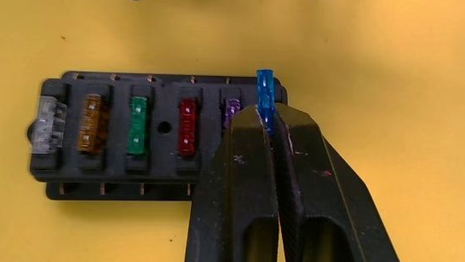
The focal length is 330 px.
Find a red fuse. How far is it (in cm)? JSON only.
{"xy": [187, 108], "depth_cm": 12.1}
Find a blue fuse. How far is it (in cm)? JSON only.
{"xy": [265, 76], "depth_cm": 10.4}
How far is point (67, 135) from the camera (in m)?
0.115
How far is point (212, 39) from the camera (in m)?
0.156
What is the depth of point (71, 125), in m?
0.116
